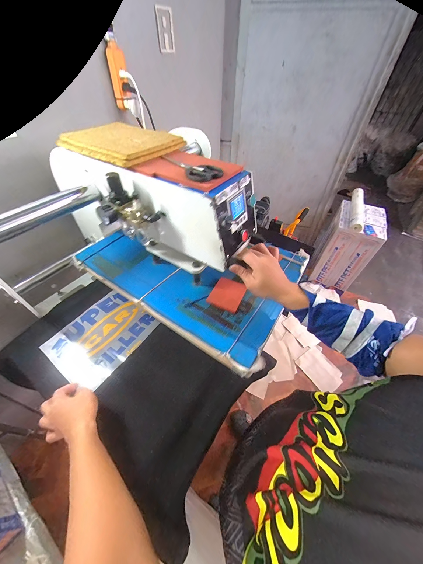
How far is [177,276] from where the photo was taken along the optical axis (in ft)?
1.872

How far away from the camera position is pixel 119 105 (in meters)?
0.816

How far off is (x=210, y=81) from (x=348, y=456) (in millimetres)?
1692

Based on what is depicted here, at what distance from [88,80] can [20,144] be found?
34.8 centimetres

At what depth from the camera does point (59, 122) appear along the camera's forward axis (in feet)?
2.815

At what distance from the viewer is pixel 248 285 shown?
42.6 centimetres

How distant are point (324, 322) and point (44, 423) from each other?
58.0 cm

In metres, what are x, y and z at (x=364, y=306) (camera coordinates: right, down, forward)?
(1.353, 0.213, 1.813)

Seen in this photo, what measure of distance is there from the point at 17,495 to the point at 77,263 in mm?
569

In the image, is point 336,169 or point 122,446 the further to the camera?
point 336,169

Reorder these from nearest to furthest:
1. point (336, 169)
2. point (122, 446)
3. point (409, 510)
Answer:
point (409, 510) → point (122, 446) → point (336, 169)

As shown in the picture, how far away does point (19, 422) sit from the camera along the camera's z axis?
828mm

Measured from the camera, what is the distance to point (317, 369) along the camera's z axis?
4.647ft

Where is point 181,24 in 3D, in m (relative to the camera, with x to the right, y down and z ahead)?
(-0.138, -1.171, 0.935)

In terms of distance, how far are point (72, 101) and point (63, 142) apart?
1.755ft

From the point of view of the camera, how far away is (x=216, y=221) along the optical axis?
0.384 m

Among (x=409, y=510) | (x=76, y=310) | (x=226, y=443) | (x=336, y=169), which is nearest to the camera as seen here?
(x=409, y=510)

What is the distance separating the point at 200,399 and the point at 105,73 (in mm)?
1159

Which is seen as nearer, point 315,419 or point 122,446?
point 315,419

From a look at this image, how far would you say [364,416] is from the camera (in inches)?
8.39

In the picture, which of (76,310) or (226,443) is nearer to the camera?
(76,310)

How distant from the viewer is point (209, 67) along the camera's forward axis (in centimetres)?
115.5

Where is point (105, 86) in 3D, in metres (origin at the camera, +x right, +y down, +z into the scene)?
(-0.402, -0.745, 0.783)
